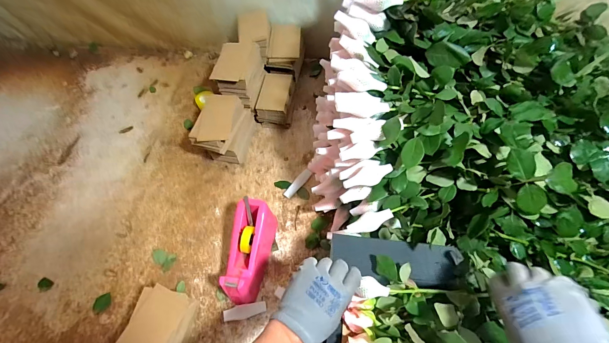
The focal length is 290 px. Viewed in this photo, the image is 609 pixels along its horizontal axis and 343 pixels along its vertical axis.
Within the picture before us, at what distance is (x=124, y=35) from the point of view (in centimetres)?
105.9

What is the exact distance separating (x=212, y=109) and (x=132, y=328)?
47.7 centimetres

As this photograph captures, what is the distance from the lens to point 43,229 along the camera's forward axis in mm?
719

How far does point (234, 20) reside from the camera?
0.90 m

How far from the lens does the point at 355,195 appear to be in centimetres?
52.4

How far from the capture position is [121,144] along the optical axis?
33.33 inches

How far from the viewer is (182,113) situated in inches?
35.44

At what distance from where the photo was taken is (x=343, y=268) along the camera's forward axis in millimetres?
429

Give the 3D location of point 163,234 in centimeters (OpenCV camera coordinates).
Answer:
(-34.0, 15.2, 69.9)

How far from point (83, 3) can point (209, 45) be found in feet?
1.42

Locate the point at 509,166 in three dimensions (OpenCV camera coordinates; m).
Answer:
(0.296, -0.007, 0.418)

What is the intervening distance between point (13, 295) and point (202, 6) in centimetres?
88.4

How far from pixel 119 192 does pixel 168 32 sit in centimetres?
59.3

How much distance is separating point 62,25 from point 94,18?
14.2 cm

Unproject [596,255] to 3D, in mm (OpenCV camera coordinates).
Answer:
(583, 167, 579)

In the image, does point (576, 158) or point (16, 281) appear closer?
point (576, 158)

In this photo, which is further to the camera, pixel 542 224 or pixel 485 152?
pixel 542 224

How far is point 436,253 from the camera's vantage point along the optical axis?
0.49m

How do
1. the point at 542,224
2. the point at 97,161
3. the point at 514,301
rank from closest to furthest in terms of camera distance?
the point at 514,301, the point at 542,224, the point at 97,161

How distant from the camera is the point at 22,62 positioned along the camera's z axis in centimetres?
108.5

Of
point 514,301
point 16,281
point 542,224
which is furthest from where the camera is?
point 16,281

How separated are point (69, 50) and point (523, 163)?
1445 mm

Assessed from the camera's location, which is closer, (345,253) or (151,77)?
(345,253)
